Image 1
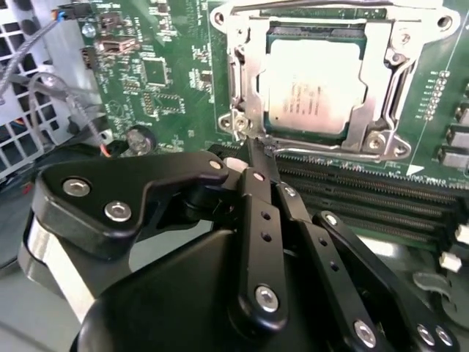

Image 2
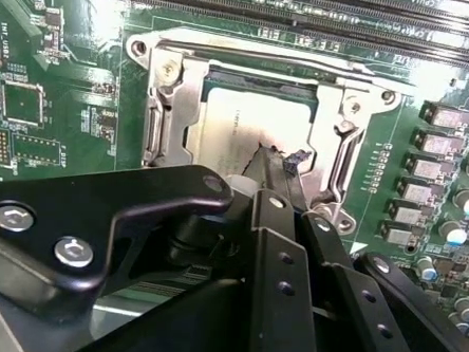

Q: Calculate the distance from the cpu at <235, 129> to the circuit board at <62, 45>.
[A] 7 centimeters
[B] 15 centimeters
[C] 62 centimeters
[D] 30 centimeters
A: [A]
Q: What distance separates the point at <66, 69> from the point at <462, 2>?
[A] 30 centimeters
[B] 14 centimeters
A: [B]
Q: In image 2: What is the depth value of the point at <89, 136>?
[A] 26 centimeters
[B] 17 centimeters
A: [B]
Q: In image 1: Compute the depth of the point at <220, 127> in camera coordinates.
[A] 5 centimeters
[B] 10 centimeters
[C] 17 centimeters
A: [C]
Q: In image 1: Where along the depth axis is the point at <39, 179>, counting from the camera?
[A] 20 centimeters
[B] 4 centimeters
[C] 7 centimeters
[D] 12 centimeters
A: [C]
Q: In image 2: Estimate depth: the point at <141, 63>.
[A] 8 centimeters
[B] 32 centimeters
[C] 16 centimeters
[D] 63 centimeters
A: [C]
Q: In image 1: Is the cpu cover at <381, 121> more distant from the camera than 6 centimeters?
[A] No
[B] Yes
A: [B]
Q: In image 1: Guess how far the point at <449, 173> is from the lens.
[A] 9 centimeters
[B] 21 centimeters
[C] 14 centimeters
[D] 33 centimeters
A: [C]
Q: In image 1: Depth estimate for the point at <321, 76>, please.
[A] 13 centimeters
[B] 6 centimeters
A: [A]
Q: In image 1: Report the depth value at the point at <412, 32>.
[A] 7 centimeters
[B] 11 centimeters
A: [B]
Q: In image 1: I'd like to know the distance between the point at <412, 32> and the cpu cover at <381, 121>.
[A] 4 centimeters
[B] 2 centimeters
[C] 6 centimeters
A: [A]
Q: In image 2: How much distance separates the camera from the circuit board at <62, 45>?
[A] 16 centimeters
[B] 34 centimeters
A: [A]
